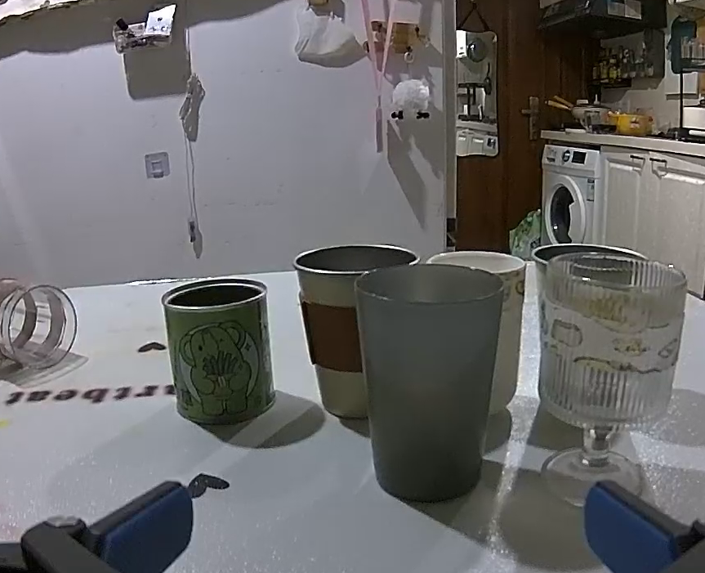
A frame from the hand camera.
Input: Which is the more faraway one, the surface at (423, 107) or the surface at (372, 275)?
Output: The surface at (423, 107), I'd say.
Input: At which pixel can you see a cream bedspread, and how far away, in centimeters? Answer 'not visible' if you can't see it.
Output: not visible
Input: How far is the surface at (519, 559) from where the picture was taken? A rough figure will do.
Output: Looks like 25 cm.
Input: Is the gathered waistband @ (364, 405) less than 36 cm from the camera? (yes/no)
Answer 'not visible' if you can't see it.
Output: not visible
